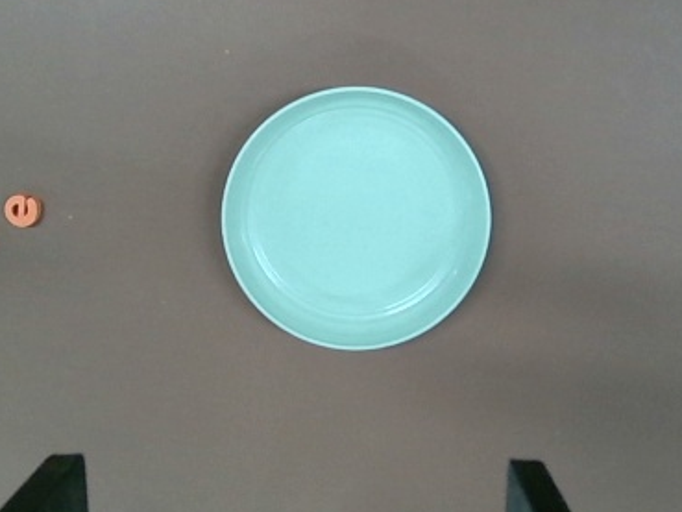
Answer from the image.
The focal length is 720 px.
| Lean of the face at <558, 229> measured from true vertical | 90° |
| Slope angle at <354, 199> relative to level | 2° |
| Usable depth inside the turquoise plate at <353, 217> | 15 mm |
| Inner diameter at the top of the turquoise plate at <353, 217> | 190 mm |
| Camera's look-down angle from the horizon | 75° |
